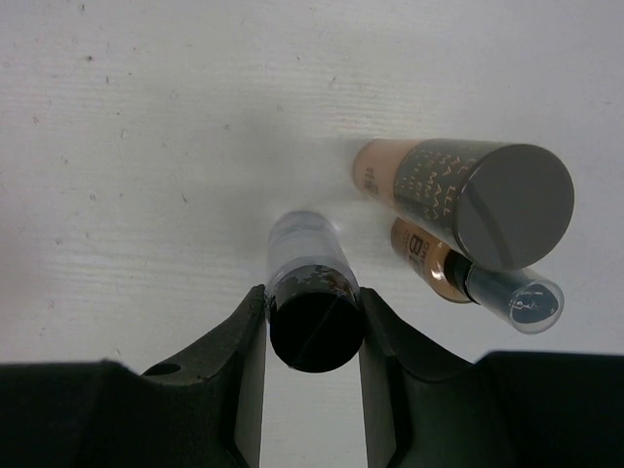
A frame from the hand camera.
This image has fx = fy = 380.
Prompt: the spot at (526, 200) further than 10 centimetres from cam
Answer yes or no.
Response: No

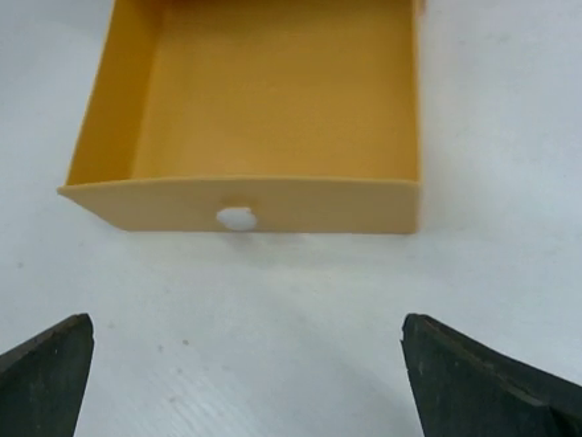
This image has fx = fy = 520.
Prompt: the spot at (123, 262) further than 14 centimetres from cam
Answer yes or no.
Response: Yes

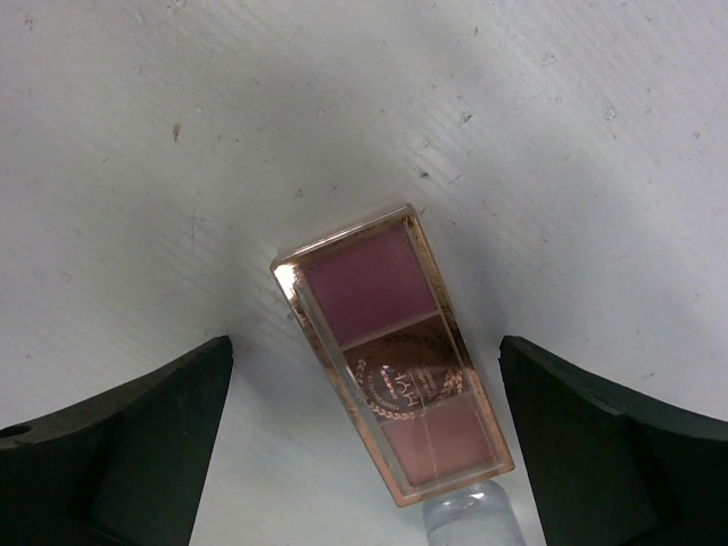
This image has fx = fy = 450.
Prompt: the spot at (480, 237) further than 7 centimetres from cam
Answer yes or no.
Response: Yes

